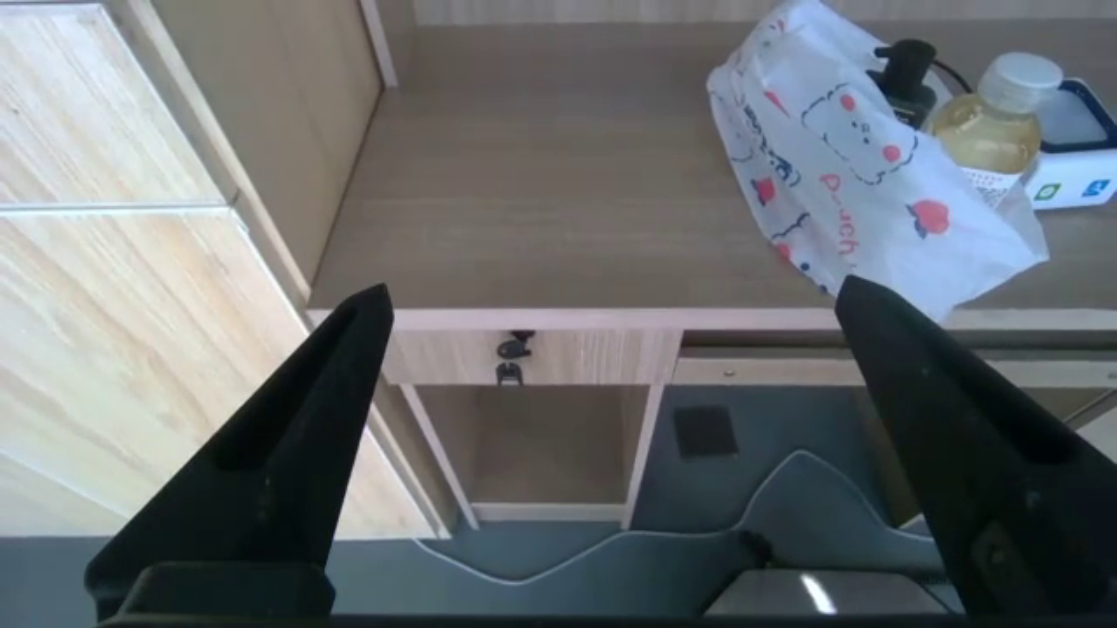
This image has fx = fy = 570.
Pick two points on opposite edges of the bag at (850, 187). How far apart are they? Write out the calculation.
Physical span: about 14.1 cm
Edge pixels: (780, 253), (914, 130)
Span in pixels = sqrt((914 - 780)^2 + (253 - 130)^2) = 182 px
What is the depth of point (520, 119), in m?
0.600
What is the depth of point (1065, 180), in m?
0.516
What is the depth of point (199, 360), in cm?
49.5
